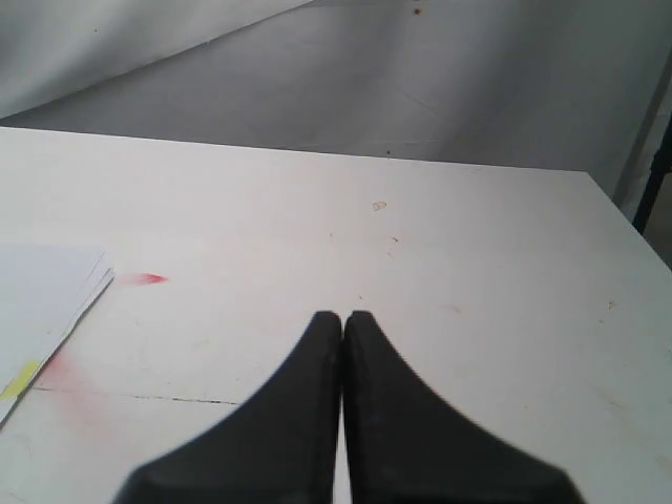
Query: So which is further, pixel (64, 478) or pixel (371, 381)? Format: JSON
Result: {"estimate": "pixel (64, 478)"}
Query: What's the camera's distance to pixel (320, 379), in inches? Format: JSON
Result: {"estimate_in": 3.3}
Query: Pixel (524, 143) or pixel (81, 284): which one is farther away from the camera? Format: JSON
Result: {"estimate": "pixel (524, 143)"}
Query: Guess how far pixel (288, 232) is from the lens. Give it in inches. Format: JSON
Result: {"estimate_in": 20.0}
